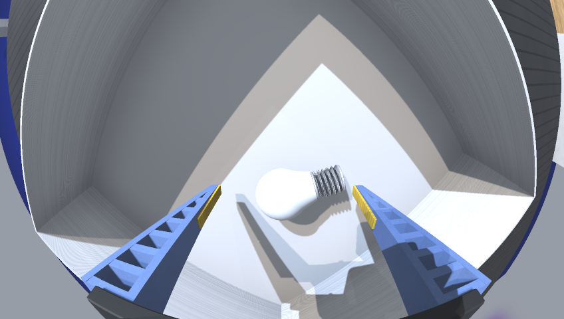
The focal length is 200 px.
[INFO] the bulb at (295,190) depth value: 11 centimetres
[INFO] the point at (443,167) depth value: 13 centimetres
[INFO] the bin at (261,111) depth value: 12 centimetres
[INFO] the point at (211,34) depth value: 10 centimetres
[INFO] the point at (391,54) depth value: 10 centimetres
